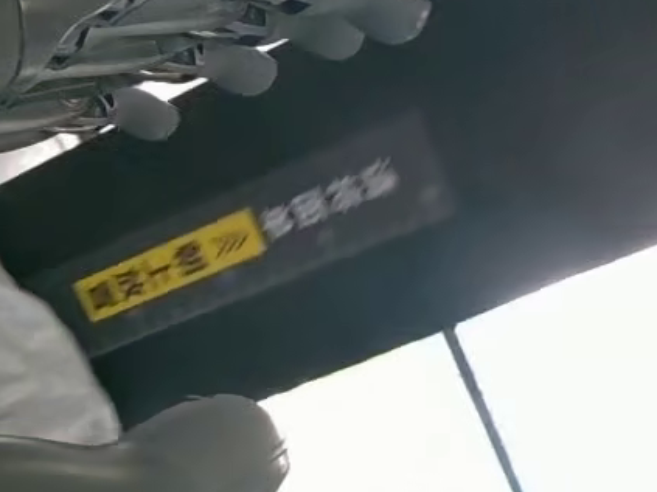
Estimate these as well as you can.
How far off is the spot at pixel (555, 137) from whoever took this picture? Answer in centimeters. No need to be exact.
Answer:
27 centimeters
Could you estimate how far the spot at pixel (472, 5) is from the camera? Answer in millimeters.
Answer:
262 millimeters
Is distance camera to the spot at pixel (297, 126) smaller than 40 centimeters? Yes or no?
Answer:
Yes
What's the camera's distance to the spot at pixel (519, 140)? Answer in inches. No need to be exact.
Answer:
11 inches
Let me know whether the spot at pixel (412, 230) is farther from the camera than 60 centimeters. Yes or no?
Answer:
No
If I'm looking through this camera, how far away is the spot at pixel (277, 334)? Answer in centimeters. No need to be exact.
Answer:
29 centimeters
